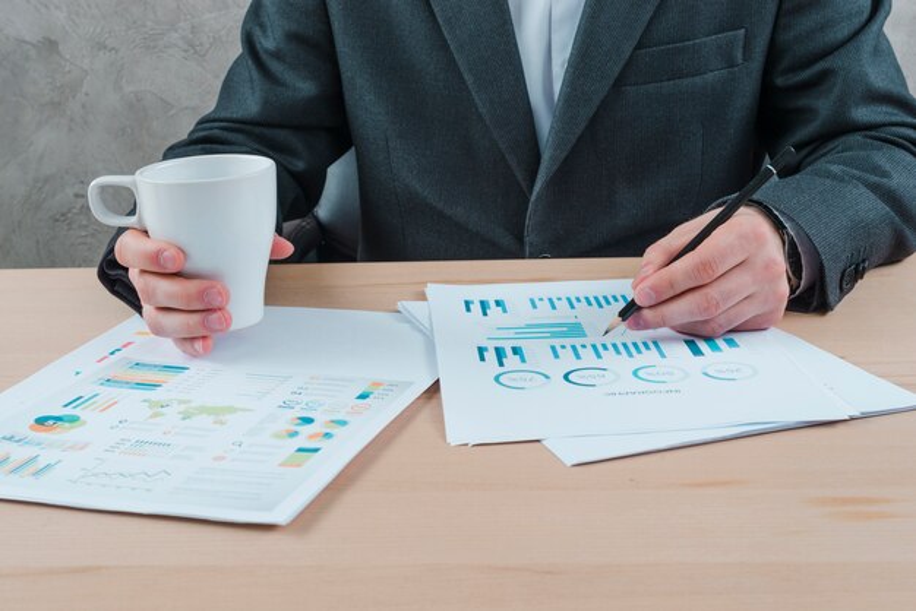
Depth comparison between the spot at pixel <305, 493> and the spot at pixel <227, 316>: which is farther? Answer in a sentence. For the spot at pixel <305, 493> versus the spot at pixel <227, 316>, the deeper object is the spot at pixel <227, 316>.
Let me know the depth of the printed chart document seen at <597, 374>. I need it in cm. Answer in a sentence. The camera sees the printed chart document seen at <597, 374> at a depth of 100.1 cm.
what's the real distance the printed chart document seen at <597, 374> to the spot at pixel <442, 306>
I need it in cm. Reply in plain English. Straight-line distance, the printed chart document seen at <597, 374> to the spot at pixel <442, 306>: 18.1 cm.
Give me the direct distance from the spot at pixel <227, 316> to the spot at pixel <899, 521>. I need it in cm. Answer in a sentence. The vector from the spot at pixel <227, 316> to the spot at pixel <899, 521> has a length of 45.9 cm.
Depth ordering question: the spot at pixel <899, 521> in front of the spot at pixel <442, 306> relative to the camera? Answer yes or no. Yes
